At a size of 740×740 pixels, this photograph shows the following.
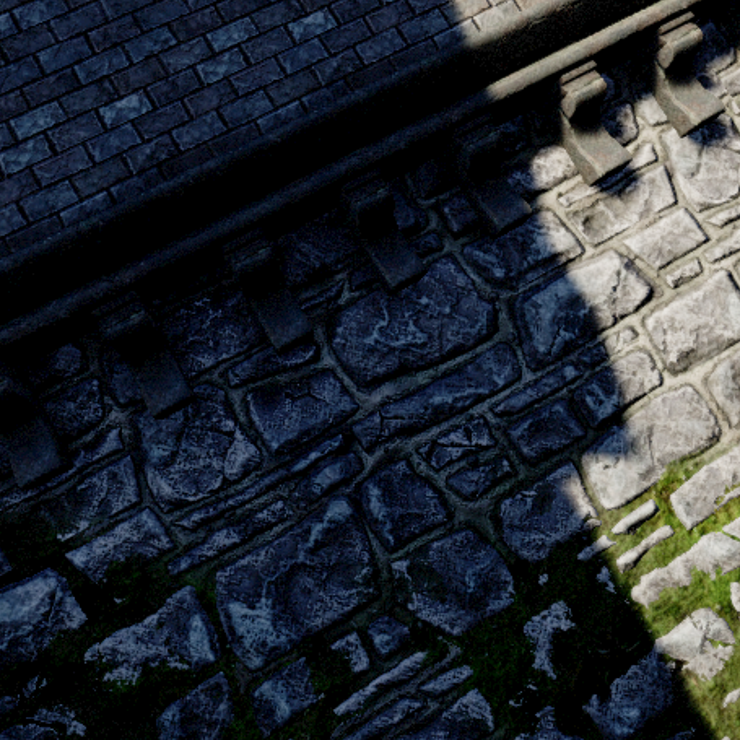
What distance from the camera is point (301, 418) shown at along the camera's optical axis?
155 inches

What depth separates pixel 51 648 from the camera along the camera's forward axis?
343cm

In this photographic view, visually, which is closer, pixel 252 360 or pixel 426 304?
pixel 252 360

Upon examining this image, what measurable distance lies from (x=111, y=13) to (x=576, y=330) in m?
4.25

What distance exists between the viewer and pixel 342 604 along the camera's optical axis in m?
3.80

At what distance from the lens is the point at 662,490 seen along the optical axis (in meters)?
4.34

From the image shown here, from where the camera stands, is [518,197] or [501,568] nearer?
[501,568]

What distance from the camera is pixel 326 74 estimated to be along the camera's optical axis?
12.5ft

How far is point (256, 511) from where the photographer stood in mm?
3784

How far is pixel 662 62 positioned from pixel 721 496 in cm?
361

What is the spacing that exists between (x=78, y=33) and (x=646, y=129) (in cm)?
463

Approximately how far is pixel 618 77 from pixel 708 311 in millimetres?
2189

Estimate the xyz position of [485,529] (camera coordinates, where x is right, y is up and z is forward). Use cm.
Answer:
(86, -122, 405)

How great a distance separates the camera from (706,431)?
4.47m

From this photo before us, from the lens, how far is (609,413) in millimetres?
4353

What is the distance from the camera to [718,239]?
474cm

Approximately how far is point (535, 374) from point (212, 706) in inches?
135

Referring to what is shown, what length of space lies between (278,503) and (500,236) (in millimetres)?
2776

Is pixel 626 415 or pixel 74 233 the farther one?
pixel 626 415

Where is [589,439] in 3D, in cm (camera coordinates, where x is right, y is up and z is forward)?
(172, -56, 429)

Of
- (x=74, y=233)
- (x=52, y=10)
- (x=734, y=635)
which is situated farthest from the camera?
(x=734, y=635)

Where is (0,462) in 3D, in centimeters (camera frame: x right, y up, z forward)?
(-267, -67, 353)

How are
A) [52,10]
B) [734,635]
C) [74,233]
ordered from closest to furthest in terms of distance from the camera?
[74,233], [52,10], [734,635]
